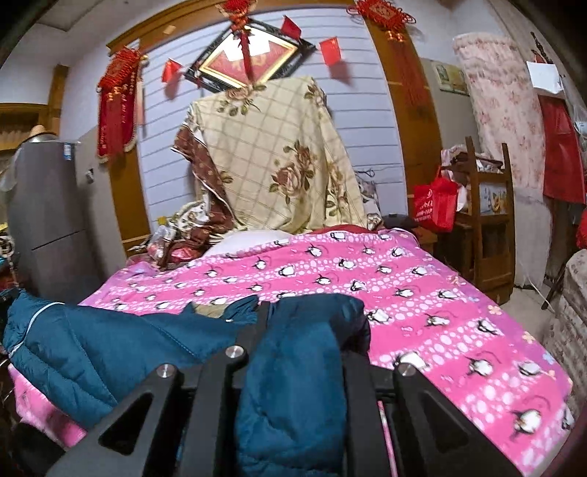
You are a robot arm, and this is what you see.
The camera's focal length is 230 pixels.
**Question:** Depth reading at the bedspread at (459, 330)?
**Answer:** roughly 11.3 inches

**Question:** Does the spot at (233, 299) or the spot at (419, 128) sit farther from the camera?
**Answer:** the spot at (419, 128)

**Question:** how far away is the spot at (445, 177) from the camera in this shot
**Answer:** roughly 38.4 inches

**Question:** Which has the larger distance to the camera, the spot at (142, 253) or the spot at (467, 291)?
**Answer:** the spot at (142, 253)

**Question:** Camera distance of the spot at (325, 202)?
**Answer:** roughly 46.0 inches

**Question:** Measure the straight-line distance from the bedspread at (459, 330) to the spot at (467, 291).
**Answer:** roughly 7.8 inches

**Question:** From the camera, how far is the spot at (194, 348)?
**Answer:** roughly 5.0 inches

